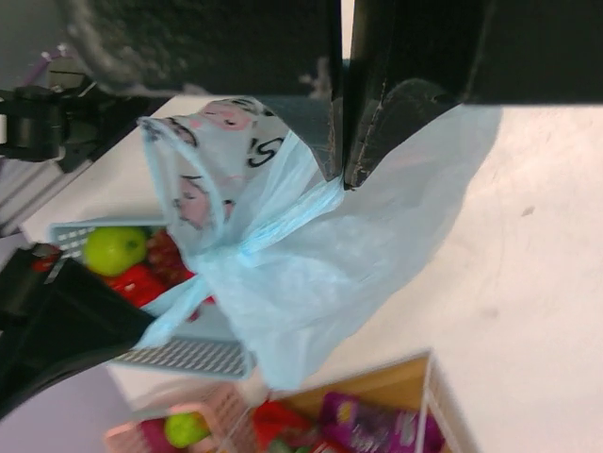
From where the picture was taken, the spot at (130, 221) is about 537 mm away.
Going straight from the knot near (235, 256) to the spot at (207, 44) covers 160 mm.
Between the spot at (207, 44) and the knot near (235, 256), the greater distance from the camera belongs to the knot near (235, 256).
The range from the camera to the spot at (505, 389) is 493 mm.
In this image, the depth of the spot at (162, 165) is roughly 212 mm.
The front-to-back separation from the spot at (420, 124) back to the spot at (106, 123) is 512 mm.
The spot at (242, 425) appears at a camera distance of 606 mm.
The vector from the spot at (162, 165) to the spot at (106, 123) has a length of 455 mm.
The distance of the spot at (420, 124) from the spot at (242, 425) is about 615 mm.
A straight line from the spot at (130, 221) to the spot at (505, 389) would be 520 mm long.
